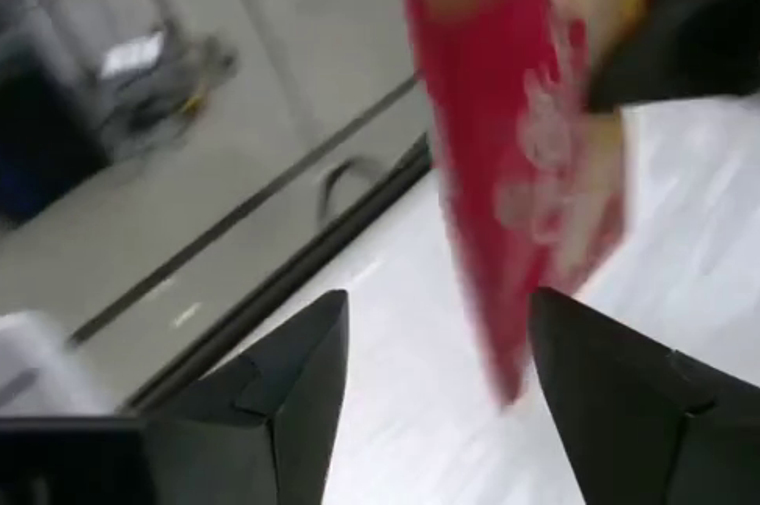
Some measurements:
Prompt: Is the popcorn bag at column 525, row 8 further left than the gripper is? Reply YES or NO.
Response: NO.

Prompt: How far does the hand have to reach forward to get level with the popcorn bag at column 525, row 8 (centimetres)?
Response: 5cm.

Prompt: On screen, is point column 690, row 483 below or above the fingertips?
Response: Below.

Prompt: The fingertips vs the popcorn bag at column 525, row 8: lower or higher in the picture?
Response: Lower.

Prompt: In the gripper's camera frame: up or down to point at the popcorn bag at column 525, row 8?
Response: Up.

